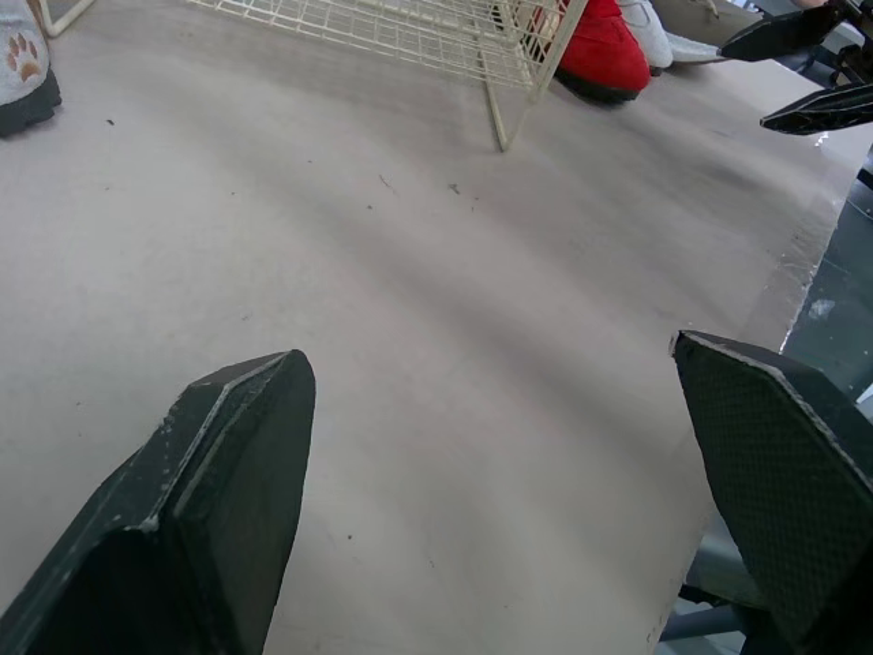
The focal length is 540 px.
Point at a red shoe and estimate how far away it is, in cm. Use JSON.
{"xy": [602, 67], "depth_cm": 37.1}
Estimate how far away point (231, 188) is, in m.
0.203
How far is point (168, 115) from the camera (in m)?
0.220
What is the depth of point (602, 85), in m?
0.375
